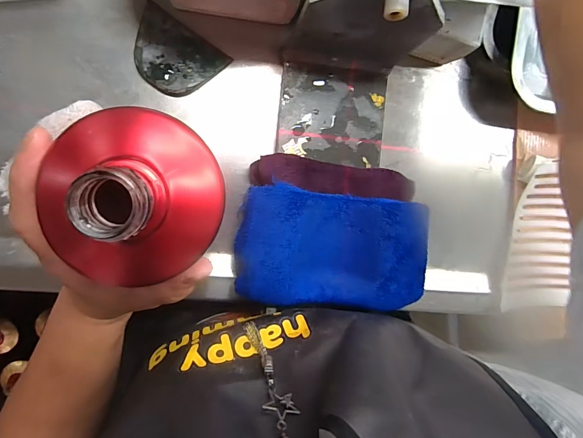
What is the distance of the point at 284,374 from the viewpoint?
23.3 centimetres

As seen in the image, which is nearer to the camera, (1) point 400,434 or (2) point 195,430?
(1) point 400,434

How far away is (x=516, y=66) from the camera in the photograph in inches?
13.21

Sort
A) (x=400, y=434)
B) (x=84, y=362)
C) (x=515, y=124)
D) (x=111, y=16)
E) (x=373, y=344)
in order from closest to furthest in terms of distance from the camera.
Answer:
(x=400, y=434) < (x=373, y=344) < (x=84, y=362) < (x=111, y=16) < (x=515, y=124)

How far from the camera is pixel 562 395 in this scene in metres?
0.192

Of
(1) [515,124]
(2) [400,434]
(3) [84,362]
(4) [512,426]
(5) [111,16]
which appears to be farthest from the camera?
(1) [515,124]

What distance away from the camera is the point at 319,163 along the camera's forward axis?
1.027 feet

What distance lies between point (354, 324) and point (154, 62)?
0.863 ft

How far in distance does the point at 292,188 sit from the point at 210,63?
13.5 centimetres

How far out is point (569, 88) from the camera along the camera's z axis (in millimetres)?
239

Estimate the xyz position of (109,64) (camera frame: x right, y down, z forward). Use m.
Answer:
(-0.157, -0.133, 0.291)

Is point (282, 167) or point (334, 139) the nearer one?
point (282, 167)

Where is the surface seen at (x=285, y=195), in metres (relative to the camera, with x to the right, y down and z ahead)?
(-0.006, -0.019, 0.281)

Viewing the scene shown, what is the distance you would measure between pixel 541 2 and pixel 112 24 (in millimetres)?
324

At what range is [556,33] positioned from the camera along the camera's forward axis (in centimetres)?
24.0

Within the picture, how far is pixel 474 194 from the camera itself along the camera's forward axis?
0.381 m

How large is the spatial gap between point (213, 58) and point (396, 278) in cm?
24.5

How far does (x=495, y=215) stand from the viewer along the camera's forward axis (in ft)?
1.247

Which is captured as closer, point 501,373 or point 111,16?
point 501,373

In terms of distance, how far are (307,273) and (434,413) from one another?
0.134 metres

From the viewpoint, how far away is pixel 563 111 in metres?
0.249

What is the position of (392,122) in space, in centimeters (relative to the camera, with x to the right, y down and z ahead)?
(12.1, -11.8, 43.6)

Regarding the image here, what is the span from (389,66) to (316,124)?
8.5cm
